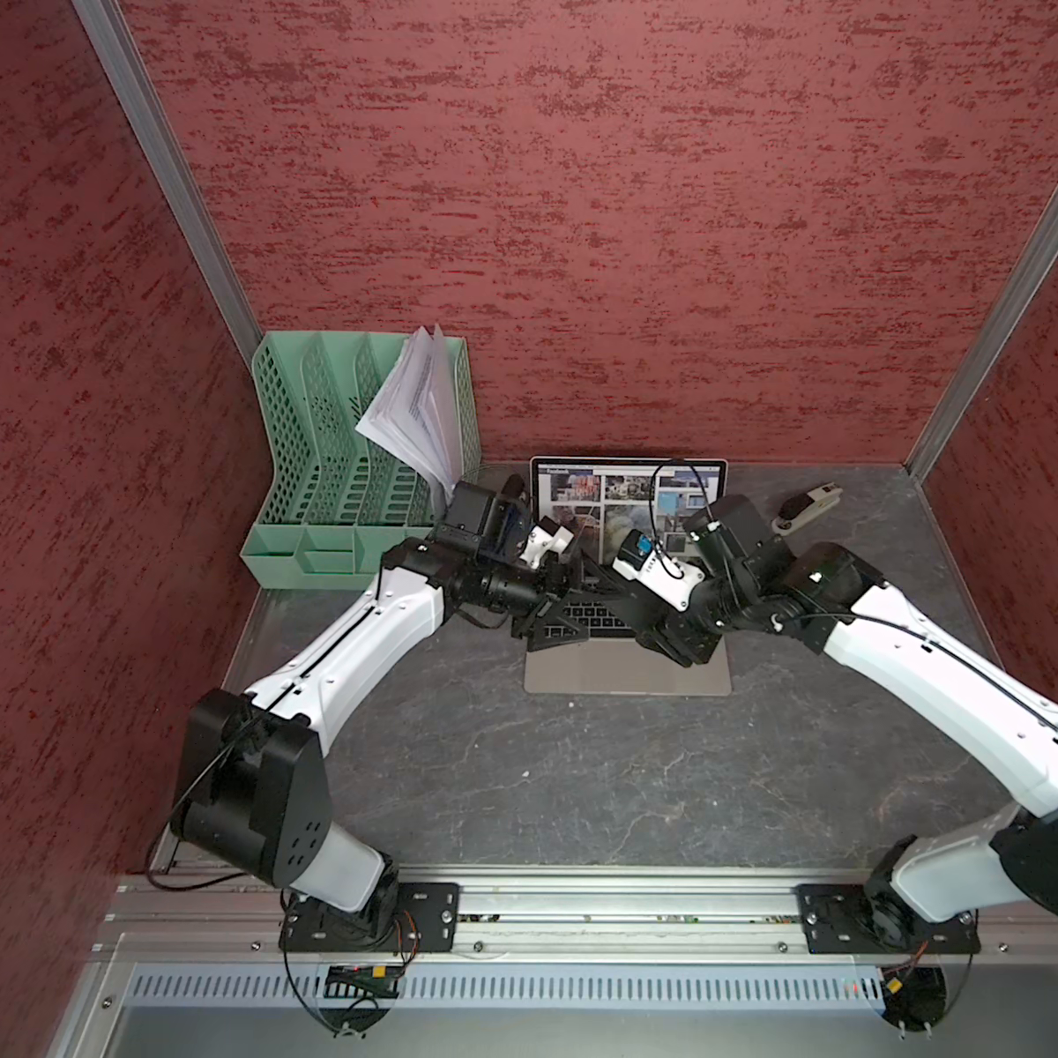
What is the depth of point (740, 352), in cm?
107.1
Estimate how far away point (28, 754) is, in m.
0.647
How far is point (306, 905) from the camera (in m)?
0.759
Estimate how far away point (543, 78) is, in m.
0.766
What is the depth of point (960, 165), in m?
0.844
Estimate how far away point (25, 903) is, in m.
0.645
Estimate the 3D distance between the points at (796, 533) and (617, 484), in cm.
36.3
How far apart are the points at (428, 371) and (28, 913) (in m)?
0.765
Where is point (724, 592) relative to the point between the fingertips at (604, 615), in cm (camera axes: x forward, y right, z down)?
-14.8, 11.1, -4.3
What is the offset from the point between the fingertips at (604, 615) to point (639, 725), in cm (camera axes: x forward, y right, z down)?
14.5, 5.5, 17.7
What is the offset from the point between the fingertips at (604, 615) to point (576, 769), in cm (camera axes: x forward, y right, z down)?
10.4, -3.5, 22.3
